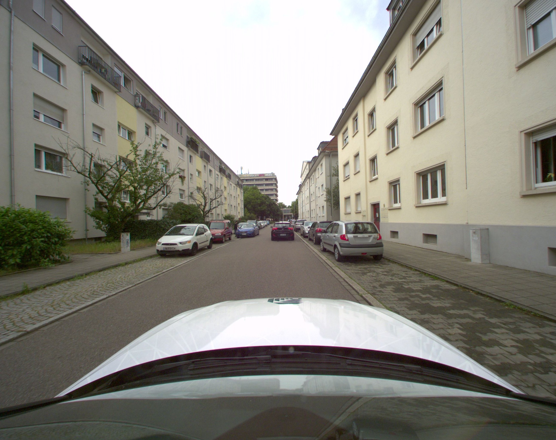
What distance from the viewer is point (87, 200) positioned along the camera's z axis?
14258 mm

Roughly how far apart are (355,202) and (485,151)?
11.1 m

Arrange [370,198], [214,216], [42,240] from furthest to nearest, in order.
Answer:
[214,216], [370,198], [42,240]

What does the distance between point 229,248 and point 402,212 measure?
31.4ft

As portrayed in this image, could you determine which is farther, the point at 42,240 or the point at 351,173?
the point at 351,173

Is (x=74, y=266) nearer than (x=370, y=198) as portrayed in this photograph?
Yes

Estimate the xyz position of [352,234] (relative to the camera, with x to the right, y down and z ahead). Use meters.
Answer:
(2.43, 0.54, 7.20)

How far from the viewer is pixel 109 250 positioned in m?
10.2

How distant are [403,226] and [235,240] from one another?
43.0 feet

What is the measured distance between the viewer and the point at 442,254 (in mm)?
7291

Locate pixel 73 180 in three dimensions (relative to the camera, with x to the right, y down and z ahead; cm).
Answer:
(-1329, -241, 1329)

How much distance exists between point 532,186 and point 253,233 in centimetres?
1799

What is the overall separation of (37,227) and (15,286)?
2.58 meters

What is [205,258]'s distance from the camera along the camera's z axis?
30.0 ft

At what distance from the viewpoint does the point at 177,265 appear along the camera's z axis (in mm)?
7804

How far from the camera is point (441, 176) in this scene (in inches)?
320

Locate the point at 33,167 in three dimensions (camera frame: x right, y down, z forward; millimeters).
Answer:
(-13337, -2732, 11165)

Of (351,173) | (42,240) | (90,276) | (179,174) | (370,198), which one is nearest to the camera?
(90,276)

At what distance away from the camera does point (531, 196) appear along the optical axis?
4881 mm

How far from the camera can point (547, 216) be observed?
460 centimetres

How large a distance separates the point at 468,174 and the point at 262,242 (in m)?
11.1

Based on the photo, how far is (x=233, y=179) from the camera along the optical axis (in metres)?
59.2

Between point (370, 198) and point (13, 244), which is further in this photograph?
point (370, 198)
